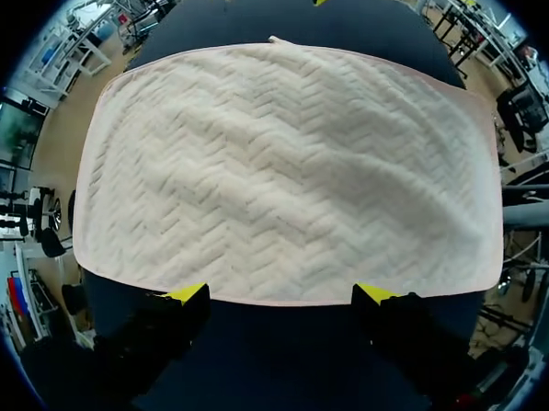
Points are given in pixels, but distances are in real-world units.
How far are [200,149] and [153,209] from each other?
0.085m

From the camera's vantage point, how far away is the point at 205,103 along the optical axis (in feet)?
0.652

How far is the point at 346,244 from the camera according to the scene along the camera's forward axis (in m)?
0.171

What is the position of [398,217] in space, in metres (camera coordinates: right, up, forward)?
(0.127, -0.011, 0.171)

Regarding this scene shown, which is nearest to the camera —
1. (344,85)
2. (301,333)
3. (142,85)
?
(301,333)

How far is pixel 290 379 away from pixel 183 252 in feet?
0.638

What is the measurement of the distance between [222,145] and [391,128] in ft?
0.626

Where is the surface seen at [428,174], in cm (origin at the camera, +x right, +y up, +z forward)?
(17.8, 3.8, 17.3)

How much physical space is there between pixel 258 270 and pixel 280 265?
0.021 metres

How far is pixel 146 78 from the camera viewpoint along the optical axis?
0.702 ft

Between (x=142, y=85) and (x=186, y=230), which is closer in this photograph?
(x=186, y=230)

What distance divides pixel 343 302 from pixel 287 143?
166 millimetres

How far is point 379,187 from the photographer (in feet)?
0.575

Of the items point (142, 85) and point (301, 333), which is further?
point (142, 85)

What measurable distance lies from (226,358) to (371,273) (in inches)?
7.36

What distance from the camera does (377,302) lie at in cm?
7.7

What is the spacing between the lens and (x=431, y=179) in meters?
0.172

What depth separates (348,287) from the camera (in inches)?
6.58

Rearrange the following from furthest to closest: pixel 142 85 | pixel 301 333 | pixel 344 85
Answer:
pixel 142 85 → pixel 344 85 → pixel 301 333

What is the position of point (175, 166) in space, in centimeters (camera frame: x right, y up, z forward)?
(-10.9, 4.3, 19.1)

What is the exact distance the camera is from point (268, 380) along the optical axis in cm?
16.3

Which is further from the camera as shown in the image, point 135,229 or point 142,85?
point 142,85

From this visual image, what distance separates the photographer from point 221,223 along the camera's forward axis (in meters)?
0.181
